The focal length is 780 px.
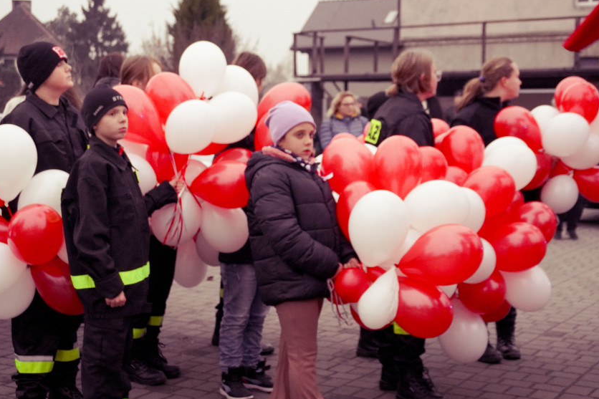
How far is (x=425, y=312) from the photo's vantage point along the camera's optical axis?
383 centimetres

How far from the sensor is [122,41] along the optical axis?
72.0 m

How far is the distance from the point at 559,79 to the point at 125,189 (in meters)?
17.4

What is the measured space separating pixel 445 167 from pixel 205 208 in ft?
4.66

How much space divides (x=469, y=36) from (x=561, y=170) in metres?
20.1

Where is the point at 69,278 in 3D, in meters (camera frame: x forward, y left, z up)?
(4.15, 1.23, -0.42)

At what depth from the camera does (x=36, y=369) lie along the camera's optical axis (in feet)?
14.2

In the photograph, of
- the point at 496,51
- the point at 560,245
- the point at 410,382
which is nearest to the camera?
the point at 410,382

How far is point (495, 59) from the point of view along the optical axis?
18.6ft

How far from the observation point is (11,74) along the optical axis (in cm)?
5391

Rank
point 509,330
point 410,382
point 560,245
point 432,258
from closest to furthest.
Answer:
point 432,258, point 410,382, point 509,330, point 560,245

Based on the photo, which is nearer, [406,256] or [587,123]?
[406,256]

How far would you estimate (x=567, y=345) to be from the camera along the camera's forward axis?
600 centimetres

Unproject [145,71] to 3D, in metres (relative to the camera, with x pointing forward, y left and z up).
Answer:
(5.31, 1.06, 0.88)

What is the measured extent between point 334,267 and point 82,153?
5.67 feet

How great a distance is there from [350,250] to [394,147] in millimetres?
595

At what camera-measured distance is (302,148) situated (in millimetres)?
4028

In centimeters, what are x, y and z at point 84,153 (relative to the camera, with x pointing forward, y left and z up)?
(387, 107, 23)

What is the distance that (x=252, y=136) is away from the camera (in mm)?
5021

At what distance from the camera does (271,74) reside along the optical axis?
55688 mm

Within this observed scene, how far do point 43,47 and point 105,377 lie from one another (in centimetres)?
192

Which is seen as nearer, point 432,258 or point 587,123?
point 432,258

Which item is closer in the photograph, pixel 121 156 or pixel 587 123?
pixel 121 156
